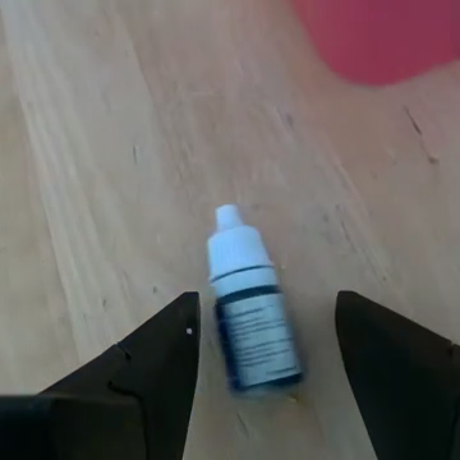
the small dropper bottle how wide 1.5 cm
What's the end-to-end length of the small dropper bottle? 4.3 cm
Please report the distance between the lens and the small dropper bottle. 9.0 cm
